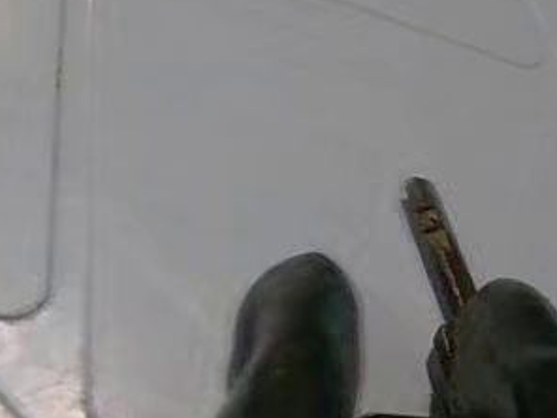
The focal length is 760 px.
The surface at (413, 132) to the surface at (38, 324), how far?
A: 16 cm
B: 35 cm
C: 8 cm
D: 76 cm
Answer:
C
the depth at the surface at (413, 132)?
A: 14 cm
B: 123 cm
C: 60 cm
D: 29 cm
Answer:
A
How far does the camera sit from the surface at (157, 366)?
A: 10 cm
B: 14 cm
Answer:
A
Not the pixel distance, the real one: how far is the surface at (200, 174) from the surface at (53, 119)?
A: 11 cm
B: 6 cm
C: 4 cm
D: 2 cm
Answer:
D
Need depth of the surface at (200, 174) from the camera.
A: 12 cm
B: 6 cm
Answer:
A
